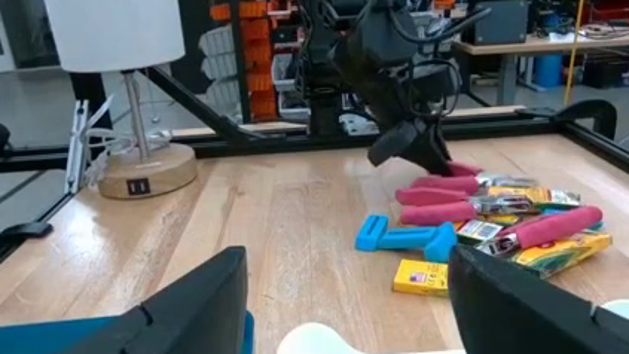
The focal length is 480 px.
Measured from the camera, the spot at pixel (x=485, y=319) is 0.09 metres away.
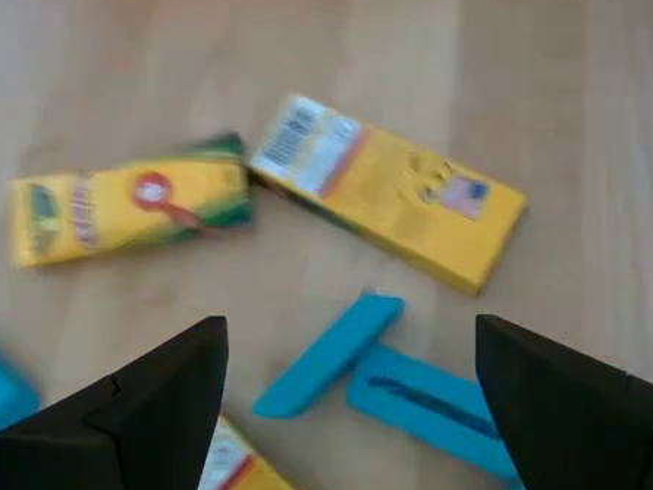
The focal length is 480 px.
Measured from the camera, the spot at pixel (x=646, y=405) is 0.07 metres away.
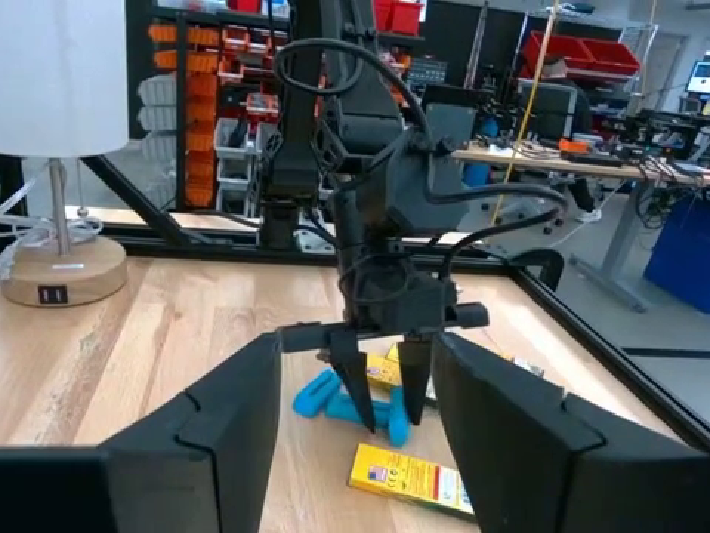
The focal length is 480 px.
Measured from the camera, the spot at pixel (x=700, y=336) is 2.67 metres away.
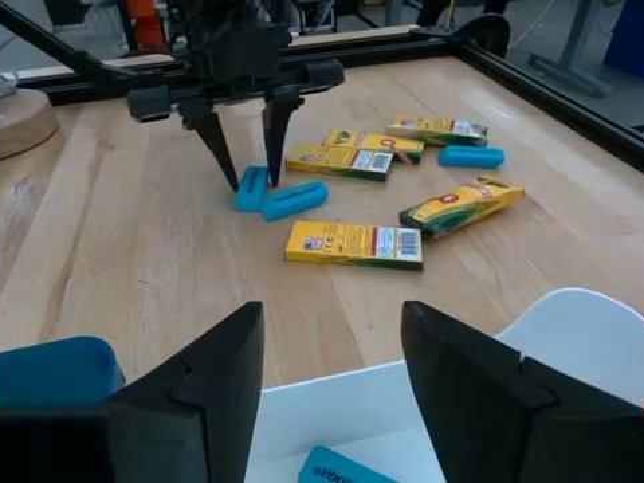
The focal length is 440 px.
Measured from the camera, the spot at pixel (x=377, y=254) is 0.31 metres away.
